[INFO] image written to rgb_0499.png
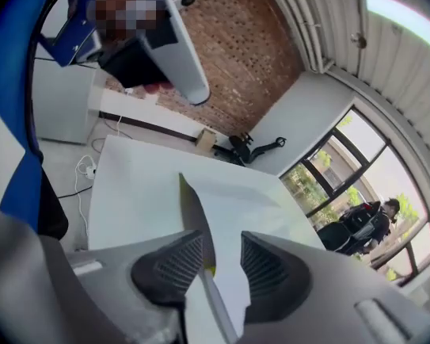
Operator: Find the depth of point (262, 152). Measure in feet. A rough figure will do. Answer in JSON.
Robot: {"answer_ft": 7}
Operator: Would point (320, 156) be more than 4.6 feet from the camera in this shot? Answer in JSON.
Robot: {"answer": true}
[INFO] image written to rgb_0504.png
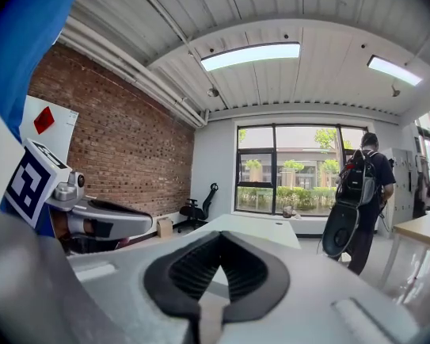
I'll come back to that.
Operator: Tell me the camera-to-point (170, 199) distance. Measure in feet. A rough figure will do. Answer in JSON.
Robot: {"answer_ft": 8}
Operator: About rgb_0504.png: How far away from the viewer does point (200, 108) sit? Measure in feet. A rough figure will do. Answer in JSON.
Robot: {"answer_ft": 9}
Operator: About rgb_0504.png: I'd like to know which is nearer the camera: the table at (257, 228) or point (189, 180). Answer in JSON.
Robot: {"answer": "table at (257, 228)"}
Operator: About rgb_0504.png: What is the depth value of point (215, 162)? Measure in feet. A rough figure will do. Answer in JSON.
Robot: {"answer_ft": 10}
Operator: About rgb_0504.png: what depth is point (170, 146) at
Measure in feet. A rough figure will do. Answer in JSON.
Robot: {"answer_ft": 8}
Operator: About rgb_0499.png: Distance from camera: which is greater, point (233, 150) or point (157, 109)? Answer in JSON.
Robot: {"answer": "point (233, 150)"}
